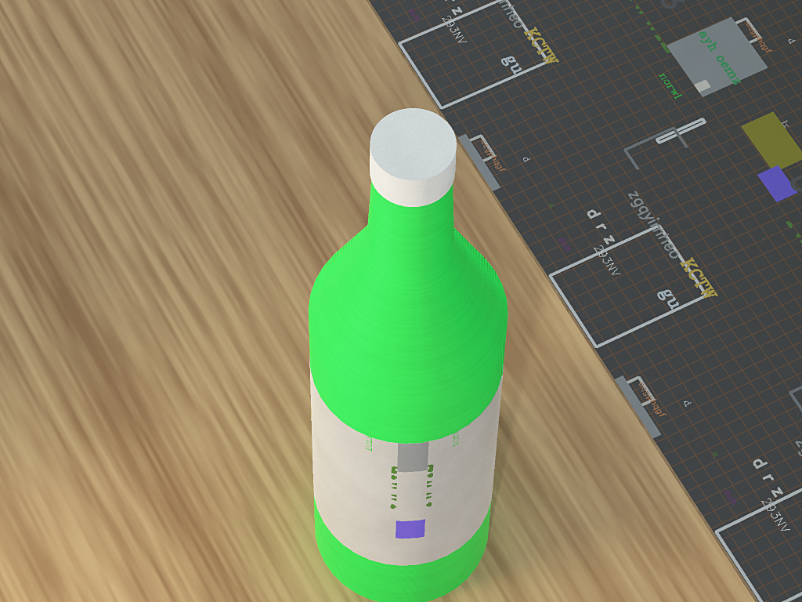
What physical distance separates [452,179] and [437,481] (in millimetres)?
177

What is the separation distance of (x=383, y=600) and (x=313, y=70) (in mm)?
280

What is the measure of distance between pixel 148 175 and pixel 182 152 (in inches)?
0.78

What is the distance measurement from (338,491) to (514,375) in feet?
0.508

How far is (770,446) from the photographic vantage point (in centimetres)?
215.7

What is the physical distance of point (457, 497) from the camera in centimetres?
115.8

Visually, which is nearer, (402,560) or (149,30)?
(402,560)

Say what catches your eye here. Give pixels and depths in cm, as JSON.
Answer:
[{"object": "bottle", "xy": [406, 378], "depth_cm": 106.7}]

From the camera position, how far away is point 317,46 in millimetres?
1381

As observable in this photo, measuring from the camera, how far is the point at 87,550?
1244mm

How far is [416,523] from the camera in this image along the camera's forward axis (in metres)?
1.165

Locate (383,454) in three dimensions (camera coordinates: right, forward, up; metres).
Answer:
(-0.007, 1.114, -0.059)

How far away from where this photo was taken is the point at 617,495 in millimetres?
1261

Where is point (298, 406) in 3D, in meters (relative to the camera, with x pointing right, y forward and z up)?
(-0.046, 1.281, -0.047)

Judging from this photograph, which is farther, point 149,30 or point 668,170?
point 668,170

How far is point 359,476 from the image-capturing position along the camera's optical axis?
1139 mm

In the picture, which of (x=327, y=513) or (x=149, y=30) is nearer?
(x=327, y=513)

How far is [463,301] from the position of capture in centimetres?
105.8
